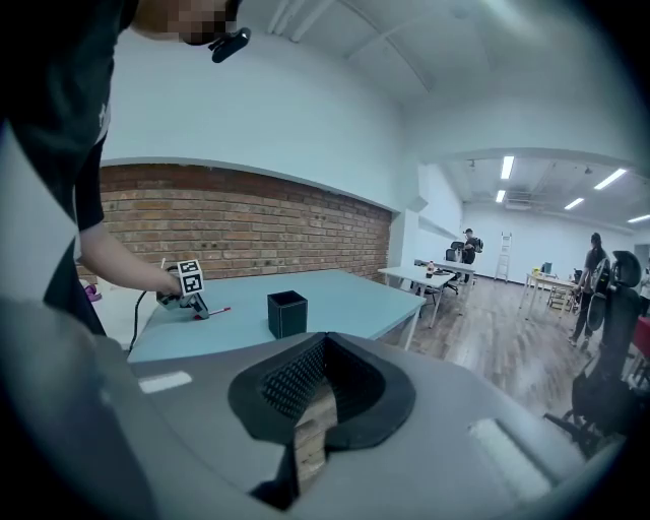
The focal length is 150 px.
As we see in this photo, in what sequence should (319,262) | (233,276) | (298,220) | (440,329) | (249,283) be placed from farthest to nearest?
(440,329) → (319,262) → (298,220) → (233,276) → (249,283)

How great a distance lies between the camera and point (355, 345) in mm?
88

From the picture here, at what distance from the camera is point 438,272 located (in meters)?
1.35

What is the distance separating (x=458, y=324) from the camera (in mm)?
1637

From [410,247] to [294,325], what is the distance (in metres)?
1.87

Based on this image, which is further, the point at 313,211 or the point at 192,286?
the point at 313,211

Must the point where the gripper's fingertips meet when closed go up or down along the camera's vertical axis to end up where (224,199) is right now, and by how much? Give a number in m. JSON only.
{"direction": "up", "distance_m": 0.404}

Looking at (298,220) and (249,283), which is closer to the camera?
(249,283)

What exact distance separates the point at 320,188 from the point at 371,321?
98.5cm

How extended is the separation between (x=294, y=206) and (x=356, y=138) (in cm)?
84.2

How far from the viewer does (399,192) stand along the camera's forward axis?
163.3 centimetres

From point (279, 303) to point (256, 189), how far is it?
789mm

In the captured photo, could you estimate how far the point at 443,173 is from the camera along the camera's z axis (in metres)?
2.71

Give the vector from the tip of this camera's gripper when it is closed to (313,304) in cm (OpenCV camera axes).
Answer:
(-5.3, 14.1, 52.9)

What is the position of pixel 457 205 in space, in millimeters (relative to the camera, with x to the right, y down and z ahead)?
(3917, -1596, 3686)

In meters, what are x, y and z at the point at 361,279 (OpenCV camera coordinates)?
(0.234, 0.148, 1.052)

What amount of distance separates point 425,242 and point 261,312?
9.989ft

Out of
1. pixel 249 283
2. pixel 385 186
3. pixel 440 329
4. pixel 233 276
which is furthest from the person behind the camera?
pixel 440 329

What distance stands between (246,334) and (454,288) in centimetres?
405.2

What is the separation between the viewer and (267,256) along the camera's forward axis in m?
1.00

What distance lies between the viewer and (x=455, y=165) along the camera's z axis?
254.3cm

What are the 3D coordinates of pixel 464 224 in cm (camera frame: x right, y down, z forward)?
(462.5, -113.5, 411.3)

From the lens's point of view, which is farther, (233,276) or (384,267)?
(384,267)

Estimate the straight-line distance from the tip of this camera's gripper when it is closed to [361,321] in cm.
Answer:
46.4

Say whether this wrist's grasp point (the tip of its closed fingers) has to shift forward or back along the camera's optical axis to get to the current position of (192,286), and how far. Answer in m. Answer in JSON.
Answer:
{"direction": "forward", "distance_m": 0.242}

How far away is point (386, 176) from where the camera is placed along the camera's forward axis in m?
1.44

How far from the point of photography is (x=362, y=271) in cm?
161.0
